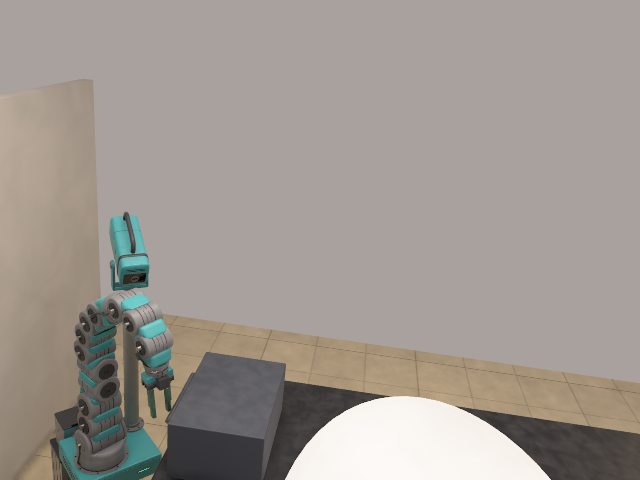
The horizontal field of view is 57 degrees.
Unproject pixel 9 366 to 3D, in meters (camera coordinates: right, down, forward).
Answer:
(-1.255, 0.511, 2.360)

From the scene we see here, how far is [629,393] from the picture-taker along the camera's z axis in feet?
11.954

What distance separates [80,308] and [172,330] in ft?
3.009

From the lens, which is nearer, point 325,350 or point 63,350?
point 63,350

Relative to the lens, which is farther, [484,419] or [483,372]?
[483,372]

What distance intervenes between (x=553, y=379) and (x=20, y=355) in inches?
119.54

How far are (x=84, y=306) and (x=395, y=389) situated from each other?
178.5 cm

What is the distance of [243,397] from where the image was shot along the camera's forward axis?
5.476 feet

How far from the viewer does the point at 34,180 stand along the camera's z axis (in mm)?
2359

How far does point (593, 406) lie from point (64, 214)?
3107 millimetres

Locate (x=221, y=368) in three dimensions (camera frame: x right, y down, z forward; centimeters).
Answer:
(-30.2, 39.4, 179.0)

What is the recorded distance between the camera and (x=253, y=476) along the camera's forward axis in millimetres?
1566

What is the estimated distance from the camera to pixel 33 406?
8.505ft

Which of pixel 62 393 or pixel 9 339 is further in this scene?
pixel 62 393

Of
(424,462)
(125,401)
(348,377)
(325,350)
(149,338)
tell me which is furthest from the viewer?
(325,350)

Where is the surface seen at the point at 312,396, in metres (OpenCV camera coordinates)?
(-0.026, 0.537, 2.002)

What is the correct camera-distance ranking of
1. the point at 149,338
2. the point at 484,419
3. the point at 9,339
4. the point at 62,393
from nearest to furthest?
the point at 149,338
the point at 484,419
the point at 9,339
the point at 62,393

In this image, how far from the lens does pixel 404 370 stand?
11.878 feet

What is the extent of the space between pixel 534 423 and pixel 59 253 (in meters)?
2.093

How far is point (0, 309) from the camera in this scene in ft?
7.368

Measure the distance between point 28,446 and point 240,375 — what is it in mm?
1436

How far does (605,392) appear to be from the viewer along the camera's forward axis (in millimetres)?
3626

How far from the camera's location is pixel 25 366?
2481 mm
